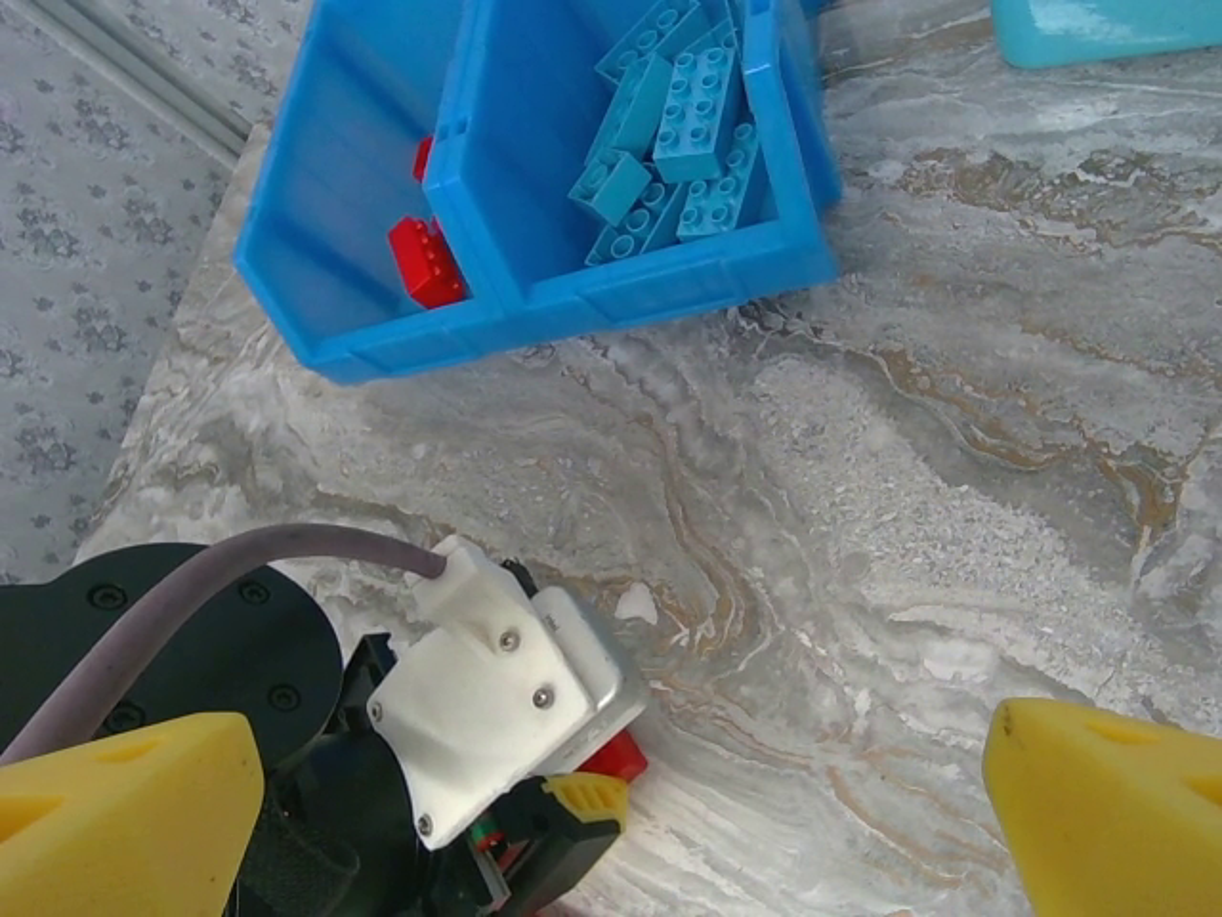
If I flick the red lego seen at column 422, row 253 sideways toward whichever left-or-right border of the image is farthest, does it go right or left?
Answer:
right
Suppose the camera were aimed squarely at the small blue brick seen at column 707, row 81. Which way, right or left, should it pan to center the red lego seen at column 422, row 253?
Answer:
left
